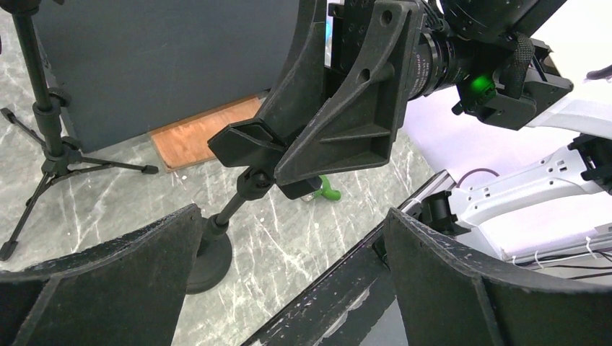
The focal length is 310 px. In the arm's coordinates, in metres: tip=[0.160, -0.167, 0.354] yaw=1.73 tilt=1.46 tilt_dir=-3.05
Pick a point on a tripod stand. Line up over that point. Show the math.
Tripod stand: pixel (60, 147)
Going straight down, the gripper lands at: (173, 307)
Offset right in the image ~ -0.168 m
Offset up in the image ~ 0.142 m
Image right, in the arm's axes = (cos(yaw), sin(yaw)) = (cos(1.73), sin(1.73)) = (-0.159, 0.987)
Image up, in the arm's axes = (-sin(yaw), cos(yaw)) = (-0.987, -0.159)
Move = offset right * image right + offset up * image up = -0.168 * (-0.159, 0.987) + 0.142 * (-0.987, -0.159) = (-0.113, -0.188) m
Target = tip + move = (0.160, -0.167) + (-0.113, -0.188) = (0.047, -0.355) m
Length of the move = sqrt((-0.113)**2 + (-0.188)**2) = 0.219 m
Lined up before the move (within 0.02 m)? 0.219 >= 0.02, so no
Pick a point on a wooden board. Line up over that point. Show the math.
Wooden board: pixel (179, 140)
Going straight down, the gripper lands at: (173, 307)
Offset right in the image ~ -0.047 m
Offset up in the image ~ 0.247 m
Image right, in the arm's axes = (cos(yaw), sin(yaw)) = (cos(1.73), sin(1.73)) = (-0.159, 0.987)
Image up, in the arm's axes = (-sin(yaw), cos(yaw)) = (-0.987, -0.159)
Move = offset right * image right + offset up * image up = -0.047 * (-0.159, 0.987) + 0.247 * (-0.987, -0.159) = (-0.236, -0.086) m
Target = tip + move = (0.160, -0.167) + (-0.236, -0.086) = (-0.076, -0.253) m
Length of the move = sqrt((-0.236)**2 + (-0.086)**2) = 0.251 m
Lined up before the move (within 0.02 m)? 0.251 >= 0.02, so no
